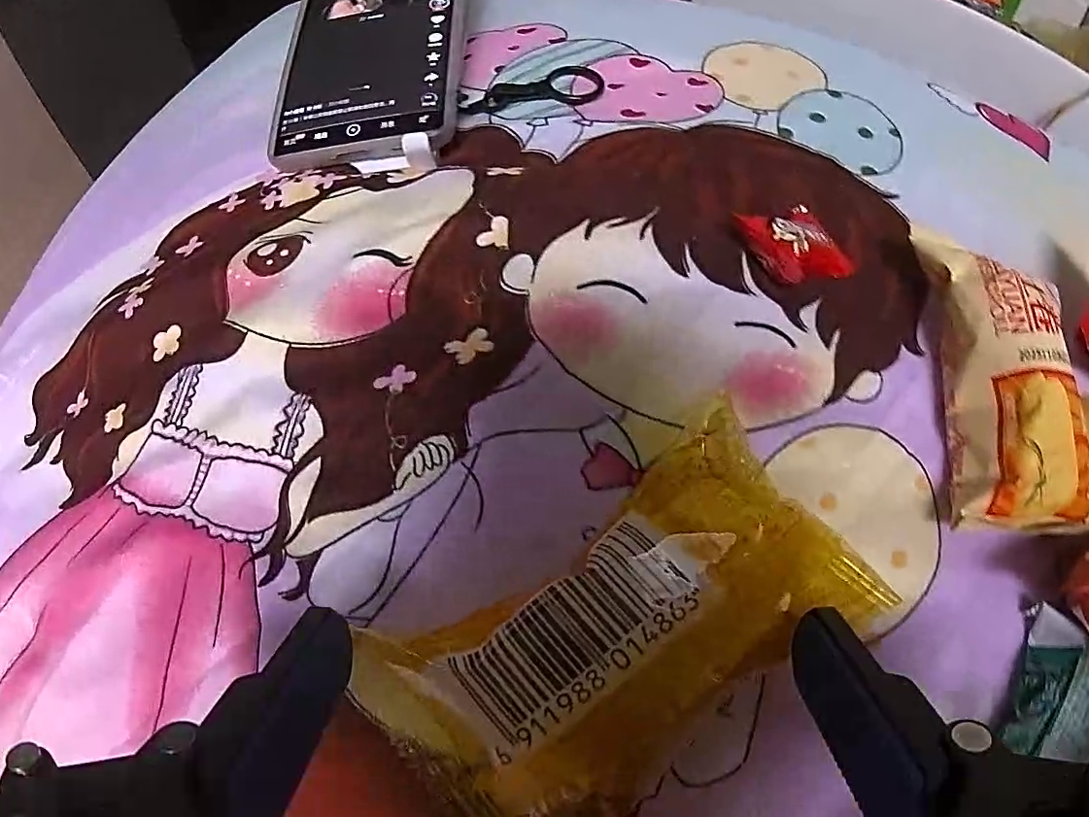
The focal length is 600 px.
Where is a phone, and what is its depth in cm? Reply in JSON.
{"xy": [373, 66], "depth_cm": 19.4}
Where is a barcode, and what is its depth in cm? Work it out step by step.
Location: (595, 623)
Opposite edges: (480, 711), (671, 559)
Size in the image = sqrt((671 - 480)^2 + (711 - 559)^2) = 244 px
True size ≈ 5.8 cm
Distance from the camera = focal length * true size / size in the image = 600 * 5.8 / 244 = 14.3 cm
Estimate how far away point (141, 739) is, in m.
0.123
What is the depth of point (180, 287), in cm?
17.5
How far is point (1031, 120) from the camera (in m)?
0.254
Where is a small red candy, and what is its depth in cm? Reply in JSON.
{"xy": [789, 246], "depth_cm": 16.1}
